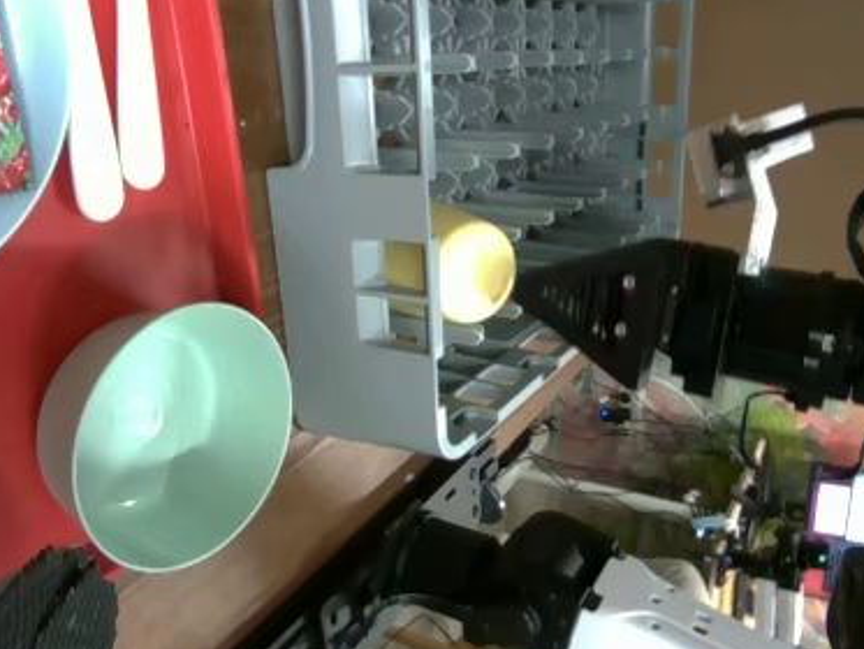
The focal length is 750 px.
Question: What advance is still needed to bring the fingertips level with the yellow cup?
A) 8.7 centimeters B) 59.8 centimeters C) 16.6 centimeters D) 31.5 centimeters
Answer: D)

Question: Need to know: does aligning with the pale green bowl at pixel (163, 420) require a leftward move of the jaws?
A) No B) Yes
Answer: B)

Question: From the tips of the fingers, how far forward along the approach axis is the pale green bowl?
A) 79.5 centimeters B) 43.4 centimeters C) 23.6 centimeters
Answer: C)

Question: How far to the left or right of where the gripper is pointing is the yellow cup in centimeters?
Answer: 0.3 centimeters right

